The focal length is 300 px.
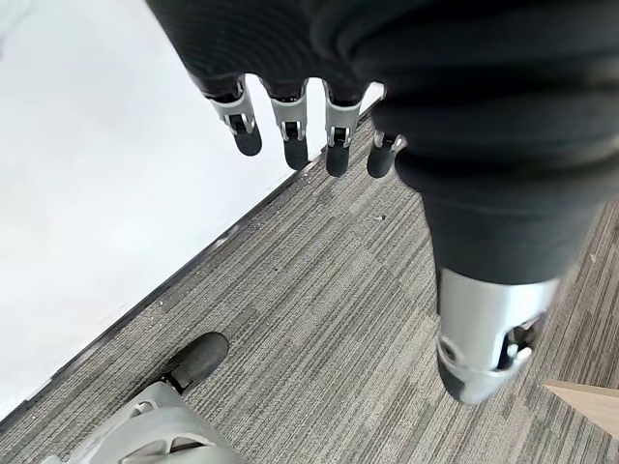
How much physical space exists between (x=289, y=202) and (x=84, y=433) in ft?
1.766

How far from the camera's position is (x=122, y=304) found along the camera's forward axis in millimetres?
518

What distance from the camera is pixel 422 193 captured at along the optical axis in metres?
0.066

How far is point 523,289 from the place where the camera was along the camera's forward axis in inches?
2.50

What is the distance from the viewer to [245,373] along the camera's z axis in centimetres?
56.9

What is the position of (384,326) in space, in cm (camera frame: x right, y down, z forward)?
(15.1, 17.1, 67.9)

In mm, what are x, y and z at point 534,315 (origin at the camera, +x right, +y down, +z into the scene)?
(49, 15, 69)

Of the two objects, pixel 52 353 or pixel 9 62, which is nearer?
pixel 9 62

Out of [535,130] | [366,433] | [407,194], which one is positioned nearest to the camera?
[535,130]

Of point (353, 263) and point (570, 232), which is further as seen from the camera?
point (353, 263)

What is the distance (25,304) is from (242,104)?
0.420m

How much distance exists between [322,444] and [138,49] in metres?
0.650

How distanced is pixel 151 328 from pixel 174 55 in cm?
43.9

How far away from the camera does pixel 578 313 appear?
3.008 ft

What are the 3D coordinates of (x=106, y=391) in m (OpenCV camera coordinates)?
(-0.346, 0.233, 0.505)

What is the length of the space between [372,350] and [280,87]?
0.619m

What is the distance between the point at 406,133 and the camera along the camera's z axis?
0.198ft

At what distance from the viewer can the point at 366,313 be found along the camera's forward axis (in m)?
0.671

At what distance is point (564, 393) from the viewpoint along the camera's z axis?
0.722 meters

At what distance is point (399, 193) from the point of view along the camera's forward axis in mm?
783

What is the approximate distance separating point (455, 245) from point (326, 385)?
0.607 m

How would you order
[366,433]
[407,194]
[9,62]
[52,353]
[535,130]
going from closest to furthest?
[535,130] → [9,62] → [52,353] → [366,433] → [407,194]

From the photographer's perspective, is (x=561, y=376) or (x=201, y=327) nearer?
(x=201, y=327)
